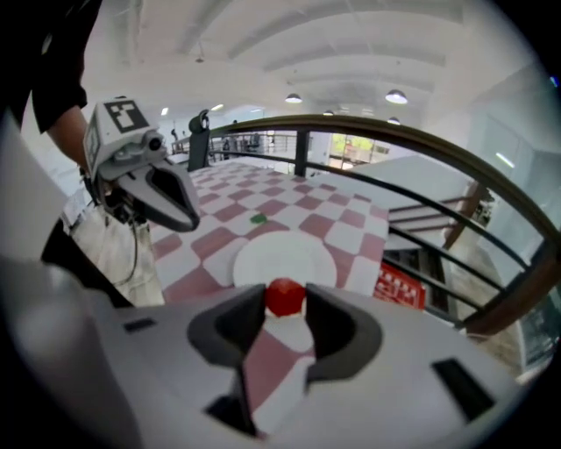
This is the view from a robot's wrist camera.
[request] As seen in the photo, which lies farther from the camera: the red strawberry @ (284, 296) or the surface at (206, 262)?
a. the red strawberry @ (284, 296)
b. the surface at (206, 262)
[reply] b
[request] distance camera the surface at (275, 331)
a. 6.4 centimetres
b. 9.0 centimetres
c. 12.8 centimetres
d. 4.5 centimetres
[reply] c
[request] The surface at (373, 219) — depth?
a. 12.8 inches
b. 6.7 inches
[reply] a
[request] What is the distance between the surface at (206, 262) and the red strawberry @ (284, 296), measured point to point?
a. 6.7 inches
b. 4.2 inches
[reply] a
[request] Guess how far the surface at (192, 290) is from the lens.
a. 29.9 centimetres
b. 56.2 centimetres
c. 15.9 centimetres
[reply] c
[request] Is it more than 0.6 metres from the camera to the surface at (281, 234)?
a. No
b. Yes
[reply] a
